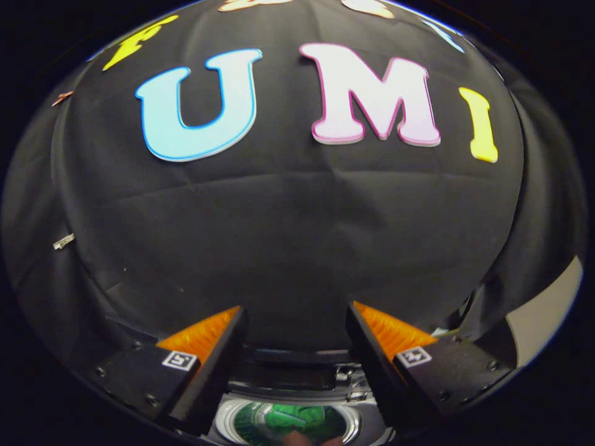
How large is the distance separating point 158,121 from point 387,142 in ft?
1.75

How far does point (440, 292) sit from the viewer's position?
2.029 feet

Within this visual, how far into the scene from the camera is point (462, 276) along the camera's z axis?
1.974 ft

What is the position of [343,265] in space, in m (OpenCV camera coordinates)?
(0.122, 0.128, 0.515)

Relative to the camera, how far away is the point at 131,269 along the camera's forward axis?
0.48 m

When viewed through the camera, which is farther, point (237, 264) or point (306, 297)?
point (306, 297)

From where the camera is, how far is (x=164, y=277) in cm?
49.4

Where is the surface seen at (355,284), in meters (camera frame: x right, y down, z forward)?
(0.167, 0.200, 0.543)

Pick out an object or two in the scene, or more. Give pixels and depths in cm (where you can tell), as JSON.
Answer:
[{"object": "blocky black mount", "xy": [447, 371]}, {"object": "small square white fiducial marker", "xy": [180, 359], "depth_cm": 5.9}]

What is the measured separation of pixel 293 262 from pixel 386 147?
0.39 metres

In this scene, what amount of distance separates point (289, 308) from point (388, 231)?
0.38 metres

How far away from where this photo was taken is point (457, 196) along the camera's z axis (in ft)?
1.52

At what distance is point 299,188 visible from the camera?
429mm

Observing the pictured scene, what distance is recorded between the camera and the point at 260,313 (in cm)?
56.4

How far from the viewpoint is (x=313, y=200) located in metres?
0.44

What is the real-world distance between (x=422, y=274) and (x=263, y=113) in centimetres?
69.1

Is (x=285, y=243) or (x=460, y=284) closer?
(x=285, y=243)

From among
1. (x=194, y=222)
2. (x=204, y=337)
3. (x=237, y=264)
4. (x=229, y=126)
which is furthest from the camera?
(x=237, y=264)
